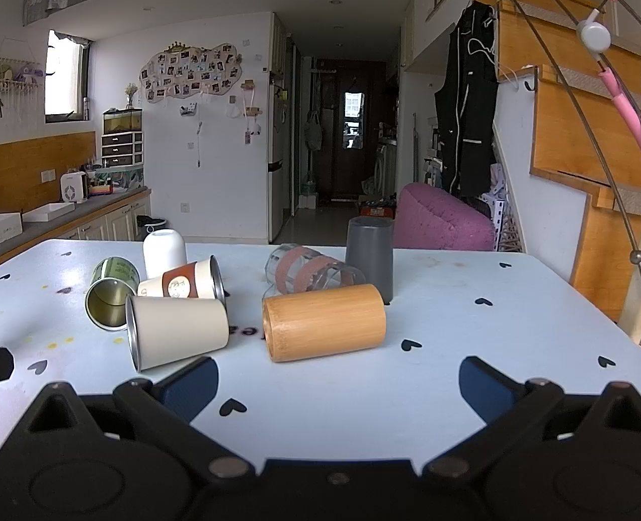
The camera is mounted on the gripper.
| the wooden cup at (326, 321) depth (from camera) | 0.36 m. |
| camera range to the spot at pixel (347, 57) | 4.16 m. |
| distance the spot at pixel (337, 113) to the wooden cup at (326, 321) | 4.63 m. |
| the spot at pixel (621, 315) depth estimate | 0.45 m. |
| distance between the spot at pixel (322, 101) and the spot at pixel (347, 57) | 0.67 m. |
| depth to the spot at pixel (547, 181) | 0.66 m. |
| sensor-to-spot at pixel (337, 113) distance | 4.56 m. |
